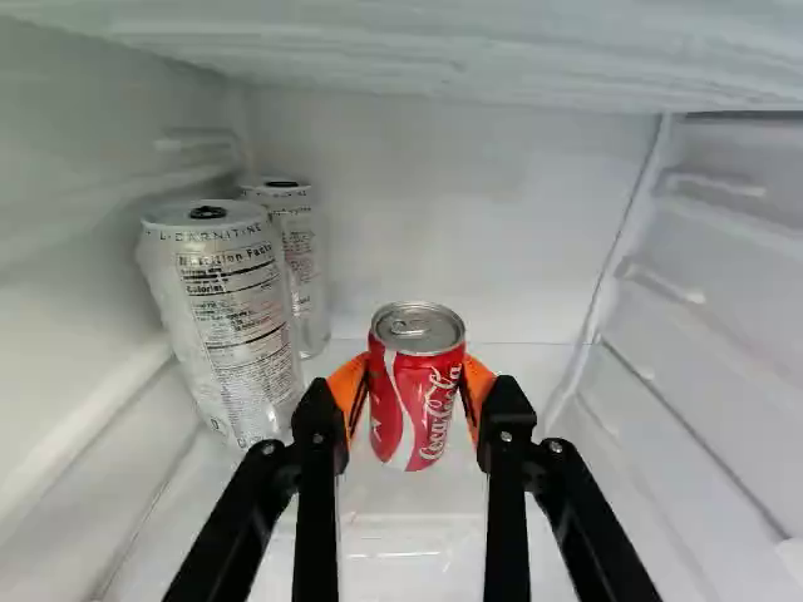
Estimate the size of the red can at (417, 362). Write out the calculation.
Real size ~ 11.1 cm
Opposite edges: (417, 301), (417, 469)
Size in the image = 469 - 301 = 168 px
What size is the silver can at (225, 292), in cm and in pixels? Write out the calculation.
Real size ~ 15.3 cm
Opposite edges: (188, 202), (283, 434)
Size in the image = sqrt((283 - 188)**2 + (434 - 202)**2) = 251 px
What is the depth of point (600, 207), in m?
0.30
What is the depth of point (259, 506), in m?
0.10
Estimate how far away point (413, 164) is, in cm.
27.4
